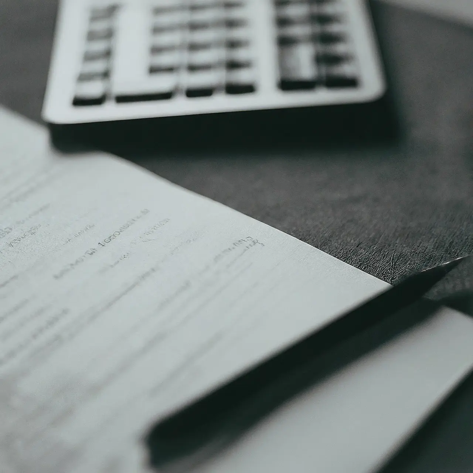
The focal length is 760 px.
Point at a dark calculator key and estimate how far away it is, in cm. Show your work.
Pixel: (143, 97)
Edge pixels: (115, 99), (172, 95)
Apparent span = sqrt((172 - 115)^2 + (99 - 95)^2) = 57 px
Actual span ≈ 2.3 cm
Distance = focal length * actual span / apparent span = 760 * 2.3 / 57 = 30.7 cm
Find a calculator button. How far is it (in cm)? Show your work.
Pixel: (146, 88)
Edge pixels: (114, 94), (176, 83)
Apparent span = sqrt((176 - 114)^2 + (94 - 83)^2) = 63 px
Actual span ≈ 2.5 cm
Distance = focal length * actual span / apparent span = 760 * 2.5 / 63 = 30.2 cm
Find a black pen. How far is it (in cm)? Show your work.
Pixel: (279, 367)
Edge pixels: (153, 448), (466, 256)
Apparent span = sqrt((466 - 153)^2 + (448 - 256)^2) = 367 px
Actual span ≈ 10.8 cm
Distance = focal length * actual span / apparent span = 760 * 10.8 / 367 = 22.4 cm
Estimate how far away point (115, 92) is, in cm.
30.4
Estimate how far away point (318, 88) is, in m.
0.31
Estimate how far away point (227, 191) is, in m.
0.29
